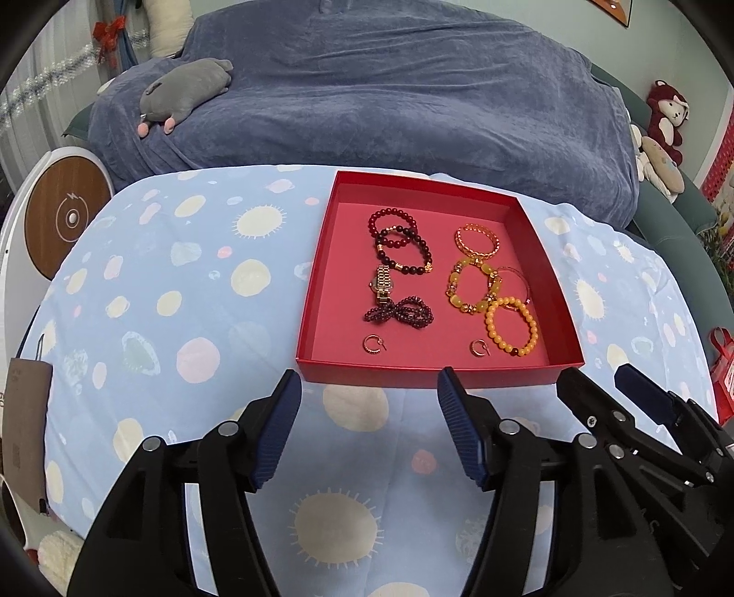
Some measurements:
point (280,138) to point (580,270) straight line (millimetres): 812
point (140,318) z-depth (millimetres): 237
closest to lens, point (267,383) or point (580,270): point (267,383)
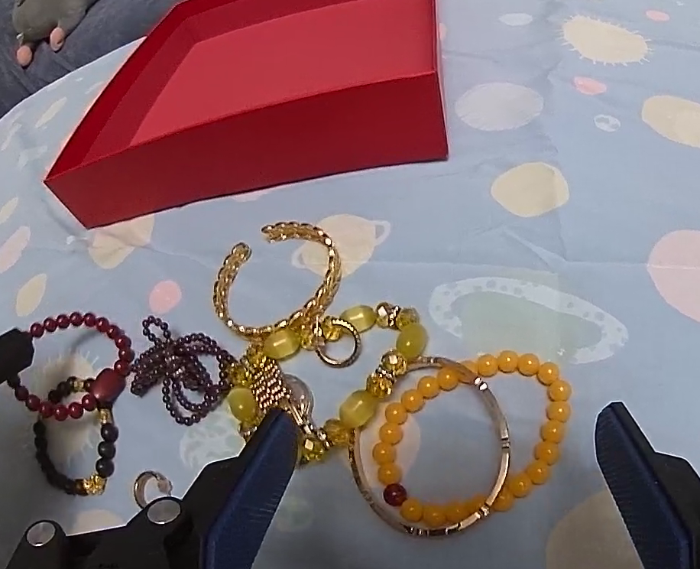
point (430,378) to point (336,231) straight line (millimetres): 85
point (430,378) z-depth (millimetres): 160
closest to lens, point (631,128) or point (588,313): point (588,313)
